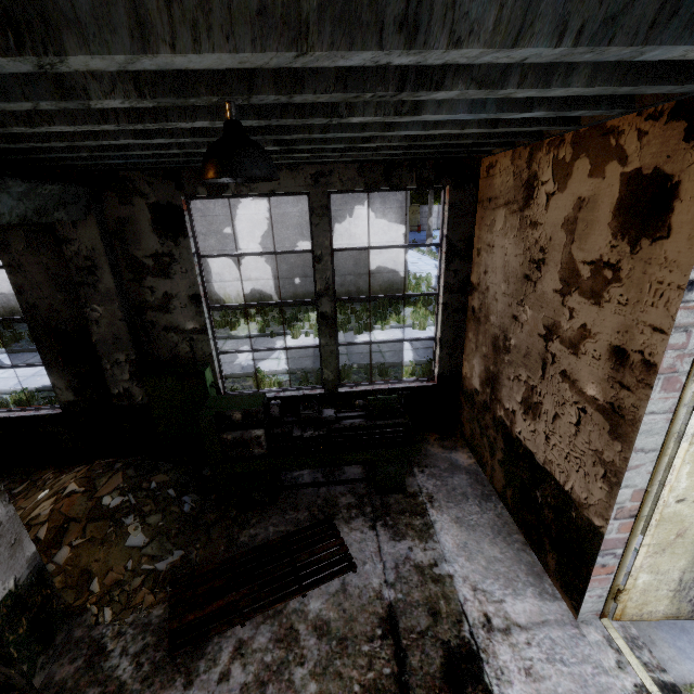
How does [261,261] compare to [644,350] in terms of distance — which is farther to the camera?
[261,261]

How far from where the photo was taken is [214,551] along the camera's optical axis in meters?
4.37

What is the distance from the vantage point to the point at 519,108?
2330mm

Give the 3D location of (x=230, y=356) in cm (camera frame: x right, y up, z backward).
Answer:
(-354, -28, -1053)

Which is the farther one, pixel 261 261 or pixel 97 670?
pixel 261 261

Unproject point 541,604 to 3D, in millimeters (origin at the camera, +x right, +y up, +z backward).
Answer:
(2050, -2712, -3654)

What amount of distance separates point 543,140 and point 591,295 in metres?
1.71

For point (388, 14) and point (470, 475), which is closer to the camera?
point (388, 14)

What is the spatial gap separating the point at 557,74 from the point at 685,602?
471 centimetres

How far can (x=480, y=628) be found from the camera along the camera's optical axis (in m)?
3.47

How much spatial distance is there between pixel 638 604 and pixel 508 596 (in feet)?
3.83

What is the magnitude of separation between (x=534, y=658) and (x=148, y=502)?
468 cm

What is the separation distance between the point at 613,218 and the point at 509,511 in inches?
150

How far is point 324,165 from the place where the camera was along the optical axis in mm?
4691

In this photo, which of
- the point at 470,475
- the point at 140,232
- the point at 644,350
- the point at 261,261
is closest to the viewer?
the point at 644,350

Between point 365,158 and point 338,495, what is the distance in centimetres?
463

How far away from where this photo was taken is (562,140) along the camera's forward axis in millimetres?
3242

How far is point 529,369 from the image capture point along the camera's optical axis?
401 cm

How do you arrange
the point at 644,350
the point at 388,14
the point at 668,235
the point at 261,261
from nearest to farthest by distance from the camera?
the point at 388,14
the point at 668,235
the point at 644,350
the point at 261,261

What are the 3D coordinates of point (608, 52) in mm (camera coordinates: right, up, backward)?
(1072, 1205, -1420)

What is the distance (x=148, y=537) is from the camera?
4.34 meters

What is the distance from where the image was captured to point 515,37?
51.9 inches

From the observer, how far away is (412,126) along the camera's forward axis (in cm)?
277
